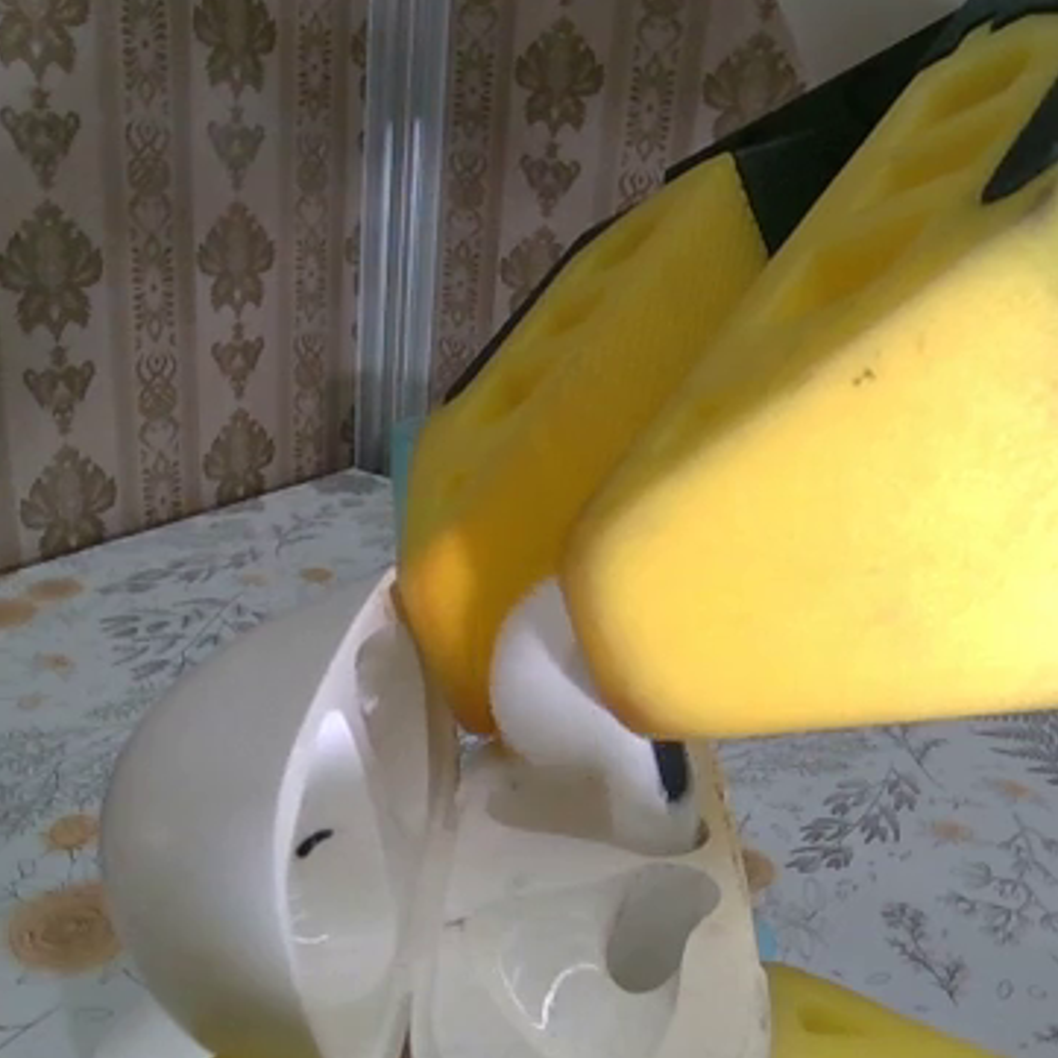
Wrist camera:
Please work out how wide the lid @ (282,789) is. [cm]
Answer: 1.9
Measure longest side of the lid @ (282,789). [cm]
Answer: 2.8
